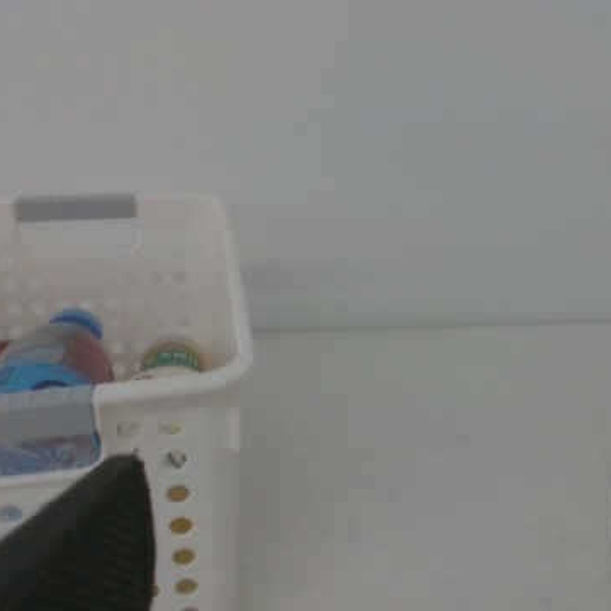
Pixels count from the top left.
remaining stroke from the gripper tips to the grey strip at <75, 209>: 382 mm
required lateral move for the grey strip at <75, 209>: left
